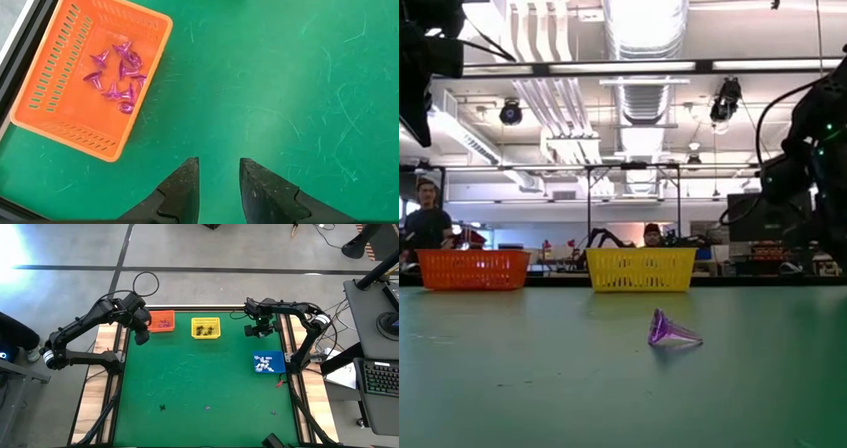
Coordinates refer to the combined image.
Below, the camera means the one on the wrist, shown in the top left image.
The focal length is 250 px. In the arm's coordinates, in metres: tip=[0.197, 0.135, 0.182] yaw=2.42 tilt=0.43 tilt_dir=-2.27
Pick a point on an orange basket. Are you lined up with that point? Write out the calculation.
Orange basket: pixel (49, 115)
Spot straight below the gripper: (208, 153)
Offset right in the picture ≈ -0.178 m
Offset up in the picture ≈ 0.045 m
Picture right, in the arm's axes = (cos(yaw), sin(yaw)) = (cos(2.42), sin(2.42)) = (-0.751, 0.661)
Picture up, in the arm's axes = (-sin(yaw), cos(yaw)) = (-0.661, -0.751)
Move = offset right * picture right + offset up * picture up = -0.178 * (-0.751, 0.661) + 0.045 * (-0.661, -0.751) = (0.104, -0.151) m
New position = tip + move = (0.197, 0.135) + (0.104, -0.151) = (0.301, -0.016) m
Distance to move = sqrt(0.104^2 + (-0.151)^2) = 0.183 m
Lined up (within 0.02 m)? 0.183 >= 0.02, so no
